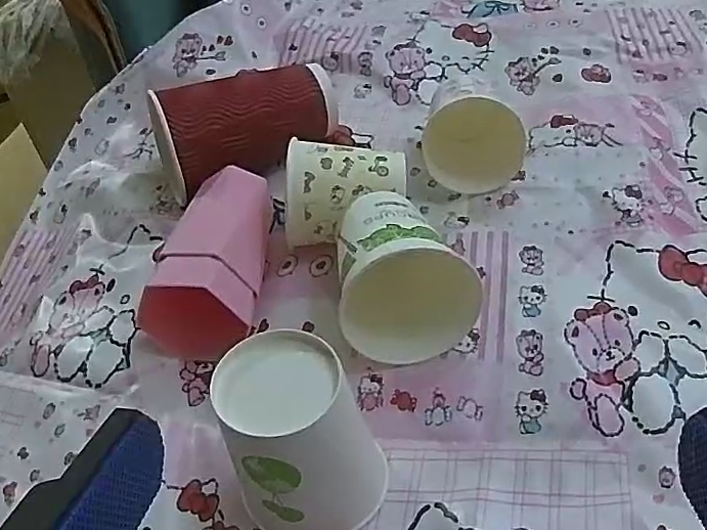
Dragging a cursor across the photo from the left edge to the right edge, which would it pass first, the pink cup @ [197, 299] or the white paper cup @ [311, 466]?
the pink cup
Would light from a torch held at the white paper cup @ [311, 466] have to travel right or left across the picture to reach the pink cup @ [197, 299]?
left
